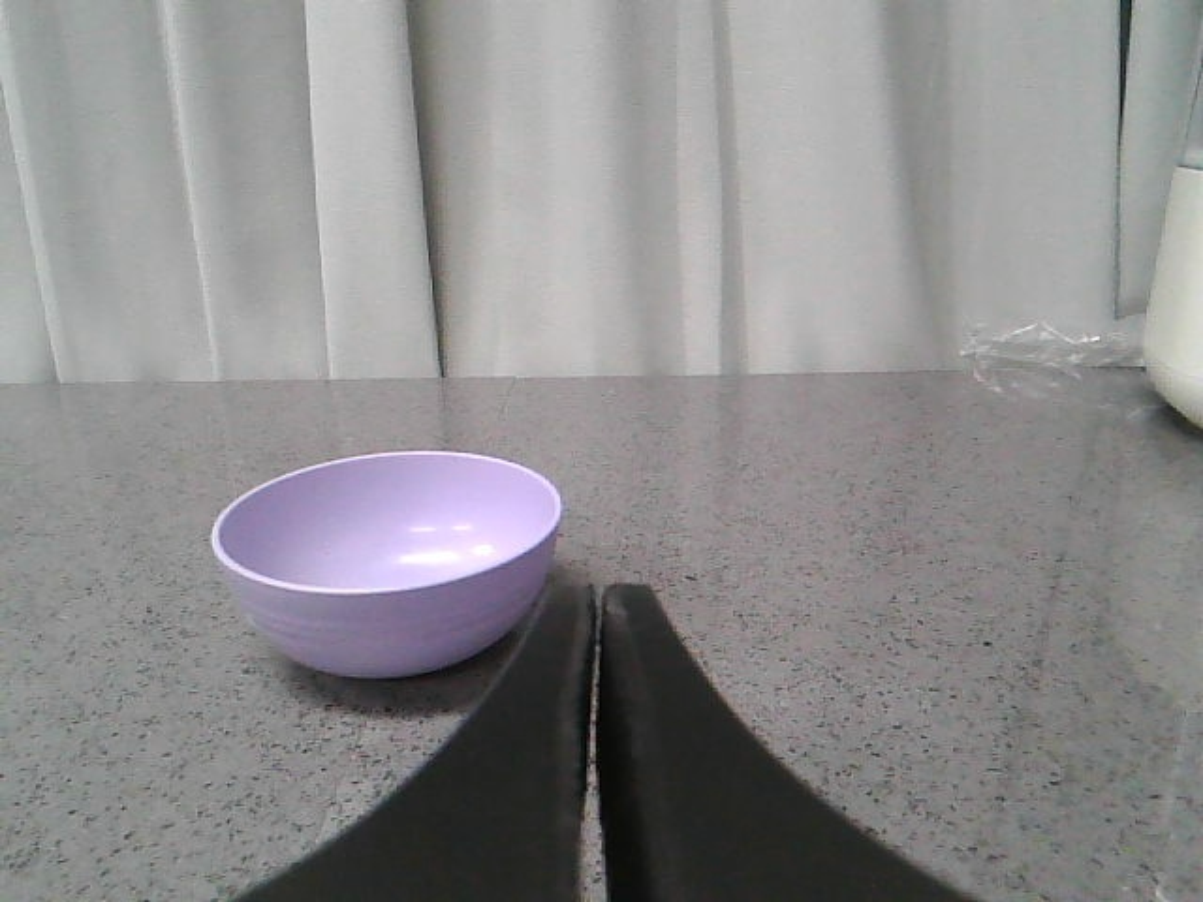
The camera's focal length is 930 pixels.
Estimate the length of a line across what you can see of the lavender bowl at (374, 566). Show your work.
True span ≈ 11.4 cm
Edges: (231, 587), (553, 541)
Span in the image = √((553 − 231)² + (587 − 541)²) = 325 px
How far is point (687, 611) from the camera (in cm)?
40.5
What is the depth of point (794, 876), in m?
0.061
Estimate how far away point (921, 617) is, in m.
0.398
